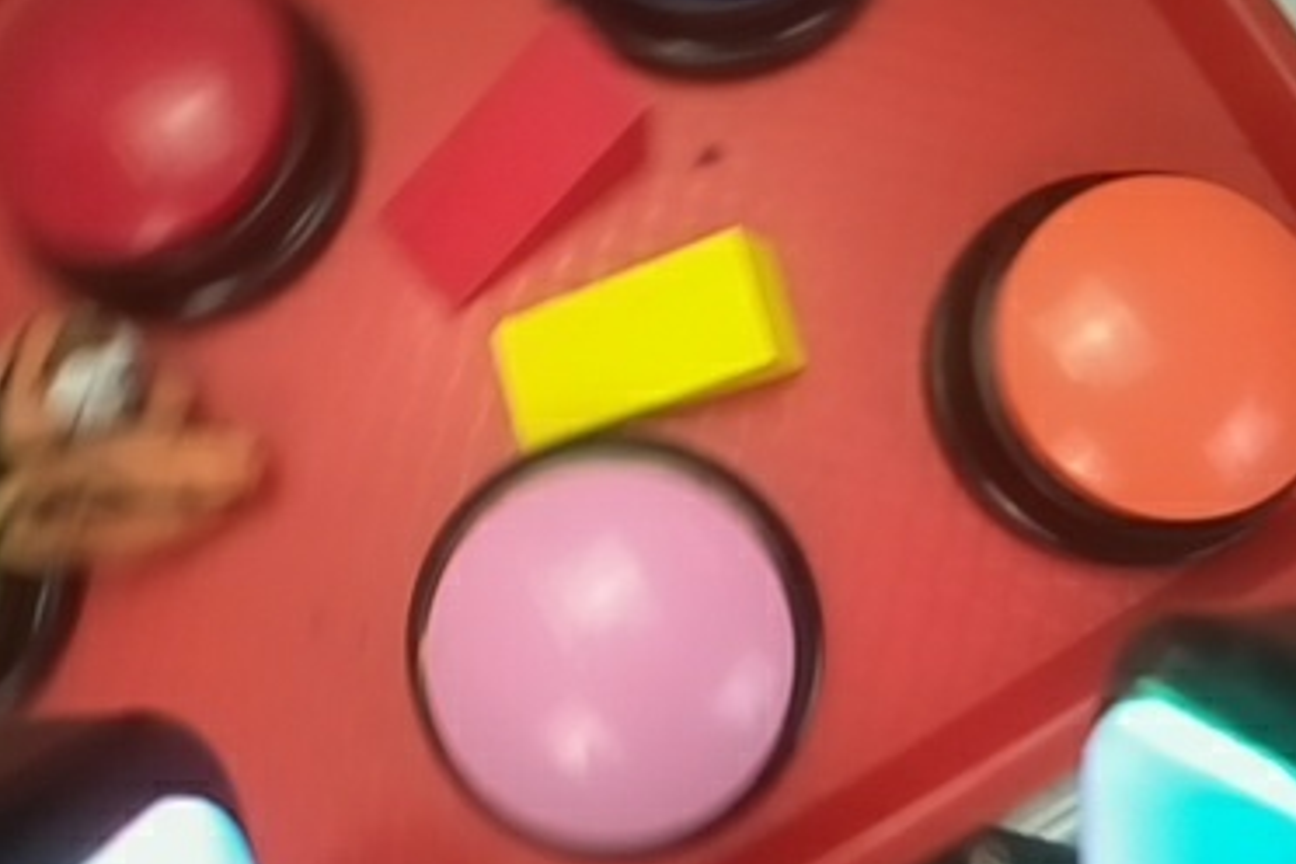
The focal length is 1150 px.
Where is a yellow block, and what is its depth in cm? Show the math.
Location: (695, 325)
Edge pixels: (499, 378), (787, 294)
Apparent size = √((787 - 499)² + (378 - 294)²) = 300 px
Physical size ≈ 6.7 cm
Distance from the camera = focal length · physical size / apparent size = 1150 · 6.7 / 300 = 25.7 cm
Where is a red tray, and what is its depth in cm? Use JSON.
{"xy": [1060, 29], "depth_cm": 28.0}
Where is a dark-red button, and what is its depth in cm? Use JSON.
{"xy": [137, 120], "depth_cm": 24.1}
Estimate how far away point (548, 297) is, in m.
0.267
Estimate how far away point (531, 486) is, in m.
0.227
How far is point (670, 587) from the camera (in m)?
0.221
